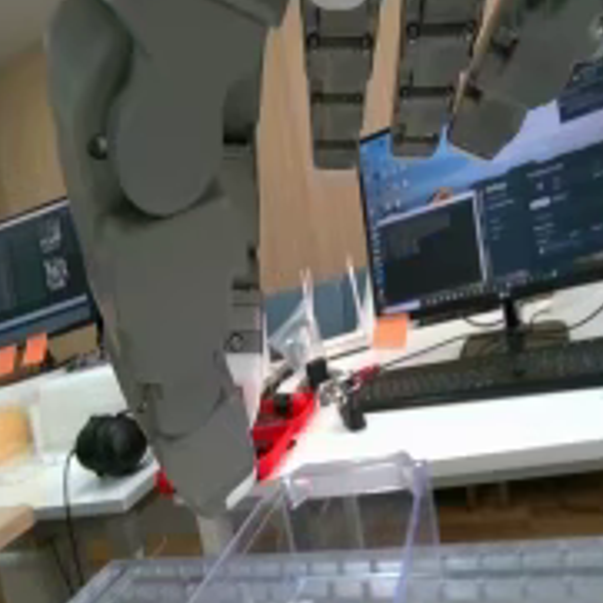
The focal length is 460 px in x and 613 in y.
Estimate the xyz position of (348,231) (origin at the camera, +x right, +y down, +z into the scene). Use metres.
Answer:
(0.284, -0.319, 2.781)

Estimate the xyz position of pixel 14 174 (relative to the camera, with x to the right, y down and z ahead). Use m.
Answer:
(-2.296, -0.764, 3.704)

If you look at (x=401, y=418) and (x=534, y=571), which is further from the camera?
(x=401, y=418)

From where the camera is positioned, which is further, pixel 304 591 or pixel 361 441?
pixel 361 441

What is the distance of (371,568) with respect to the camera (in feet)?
0.98

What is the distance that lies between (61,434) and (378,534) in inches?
43.95

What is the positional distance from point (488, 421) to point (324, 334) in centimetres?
190.5

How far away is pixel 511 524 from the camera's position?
168.2 cm

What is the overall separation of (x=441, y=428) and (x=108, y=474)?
2.014 ft

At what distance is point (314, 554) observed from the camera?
318mm

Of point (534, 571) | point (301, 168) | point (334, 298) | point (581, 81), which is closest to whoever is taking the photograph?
point (534, 571)

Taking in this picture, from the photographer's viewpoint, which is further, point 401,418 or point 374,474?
point 401,418

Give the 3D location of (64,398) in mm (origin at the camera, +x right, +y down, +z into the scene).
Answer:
(-603, 186, 1167)

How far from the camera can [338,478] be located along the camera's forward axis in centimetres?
31.0

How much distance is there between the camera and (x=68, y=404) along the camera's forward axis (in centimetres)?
116.7

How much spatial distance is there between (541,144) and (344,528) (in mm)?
765

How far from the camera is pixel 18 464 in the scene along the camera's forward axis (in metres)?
1.16

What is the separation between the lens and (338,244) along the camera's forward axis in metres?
2.81

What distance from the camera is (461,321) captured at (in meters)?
1.20

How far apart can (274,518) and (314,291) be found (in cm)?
226.4

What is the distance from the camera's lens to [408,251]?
3.221ft

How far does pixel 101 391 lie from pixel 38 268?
60.7cm

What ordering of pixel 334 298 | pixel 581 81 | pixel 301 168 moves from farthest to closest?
pixel 301 168 > pixel 334 298 > pixel 581 81
